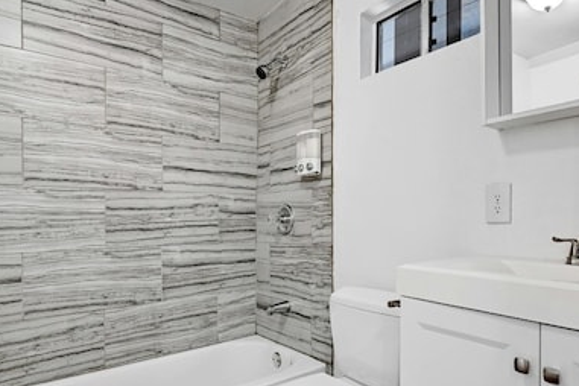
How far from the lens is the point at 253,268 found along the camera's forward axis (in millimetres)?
2503

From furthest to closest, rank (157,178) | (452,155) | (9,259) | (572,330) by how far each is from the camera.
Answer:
(157,178) → (9,259) → (452,155) → (572,330)

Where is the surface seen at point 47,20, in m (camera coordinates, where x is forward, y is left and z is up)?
(2.03, 1.09, 0.78)

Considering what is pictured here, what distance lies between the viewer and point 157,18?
2307 mm

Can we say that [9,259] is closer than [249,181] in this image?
Yes

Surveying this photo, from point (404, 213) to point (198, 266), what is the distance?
4.19 feet

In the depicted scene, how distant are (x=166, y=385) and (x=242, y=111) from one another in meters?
1.62

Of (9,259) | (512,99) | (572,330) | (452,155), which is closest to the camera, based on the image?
(572,330)

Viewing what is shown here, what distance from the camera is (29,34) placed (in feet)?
6.50

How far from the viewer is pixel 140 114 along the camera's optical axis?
2204mm

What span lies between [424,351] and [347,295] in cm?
57

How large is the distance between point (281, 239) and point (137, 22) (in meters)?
1.38

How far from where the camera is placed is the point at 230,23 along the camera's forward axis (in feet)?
8.32

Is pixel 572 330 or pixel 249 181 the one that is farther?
pixel 249 181

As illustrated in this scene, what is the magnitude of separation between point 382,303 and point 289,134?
119 cm

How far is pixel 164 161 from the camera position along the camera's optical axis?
225 centimetres

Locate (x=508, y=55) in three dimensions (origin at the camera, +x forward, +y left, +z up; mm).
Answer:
(1221, -700, 433)

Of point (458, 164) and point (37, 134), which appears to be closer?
point (458, 164)

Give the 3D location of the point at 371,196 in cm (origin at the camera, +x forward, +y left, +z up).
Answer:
(174, -38, -2)

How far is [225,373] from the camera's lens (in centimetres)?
225

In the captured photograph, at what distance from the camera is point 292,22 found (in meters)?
2.33

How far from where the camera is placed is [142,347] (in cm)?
211

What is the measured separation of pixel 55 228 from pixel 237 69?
1.34 metres
